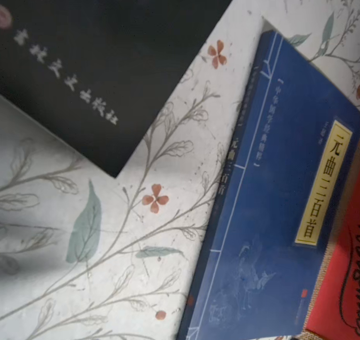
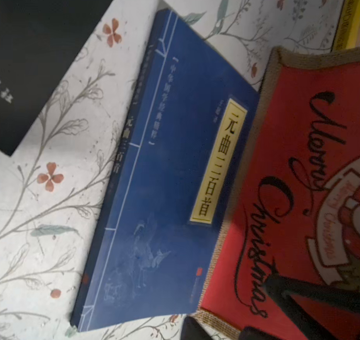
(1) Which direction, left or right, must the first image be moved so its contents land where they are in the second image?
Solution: left
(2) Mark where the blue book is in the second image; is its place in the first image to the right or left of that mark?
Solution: right
